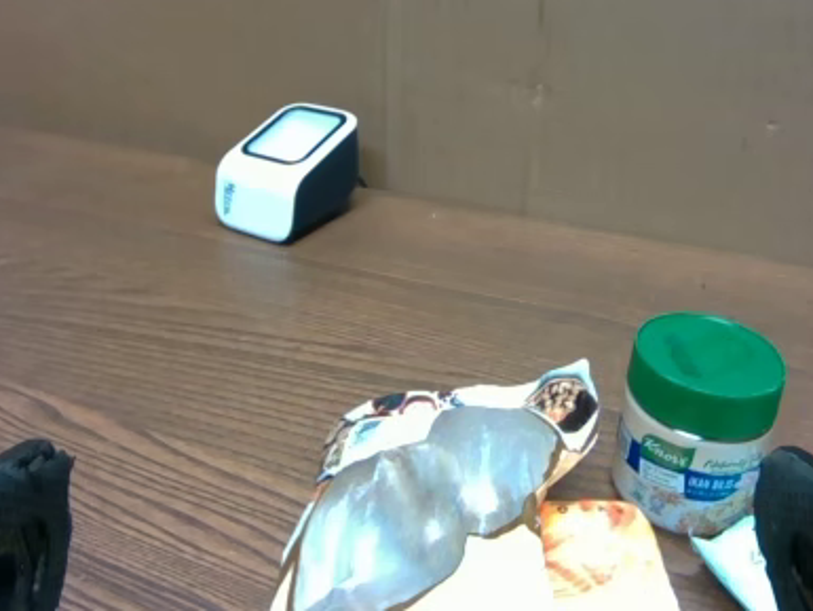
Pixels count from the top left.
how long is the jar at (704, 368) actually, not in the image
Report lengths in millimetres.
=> approximately 99 millimetres
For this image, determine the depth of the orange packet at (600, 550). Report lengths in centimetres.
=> approximately 27.7 centimetres
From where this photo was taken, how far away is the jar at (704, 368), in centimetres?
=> approximately 29.7 centimetres
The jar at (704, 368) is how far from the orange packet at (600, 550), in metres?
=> approximately 0.088 metres
